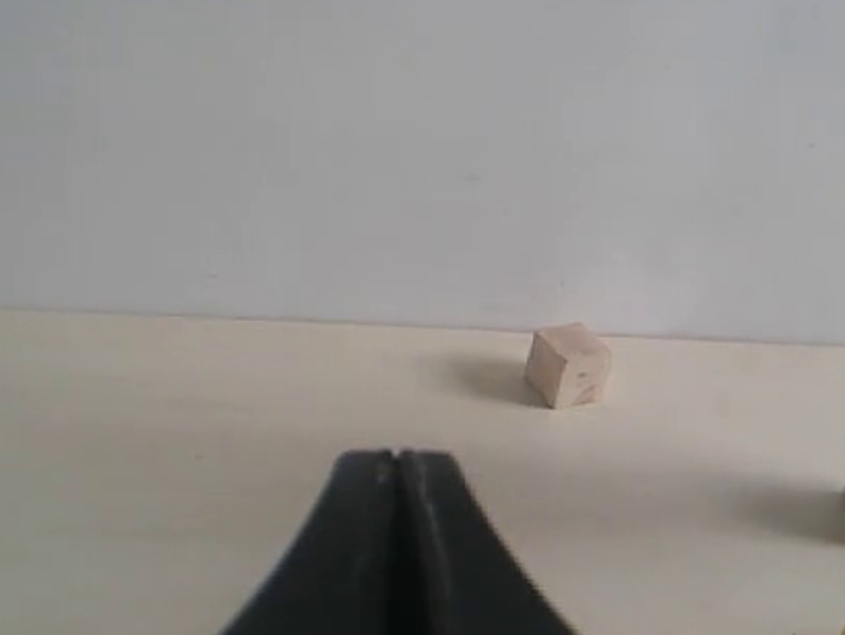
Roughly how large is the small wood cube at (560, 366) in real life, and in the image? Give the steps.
Actual size ≈ 5.9 cm
Edge pixels: (525, 371), (611, 359)
Size in pixels = √((611 − 525)² + (371 − 359)²) = 87 px
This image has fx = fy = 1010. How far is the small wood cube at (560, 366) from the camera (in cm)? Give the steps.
Depth = focal length × actual size / size in pixels = 1010 × 5.9 / 87 = 68.5 cm
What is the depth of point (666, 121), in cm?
69.2
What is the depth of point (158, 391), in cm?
65.4
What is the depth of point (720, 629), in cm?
53.1
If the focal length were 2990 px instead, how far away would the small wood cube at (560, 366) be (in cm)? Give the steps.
Depth = focal length × actual size / size in pixels = 2990 × 5.9 / 87 = 202.8 cm
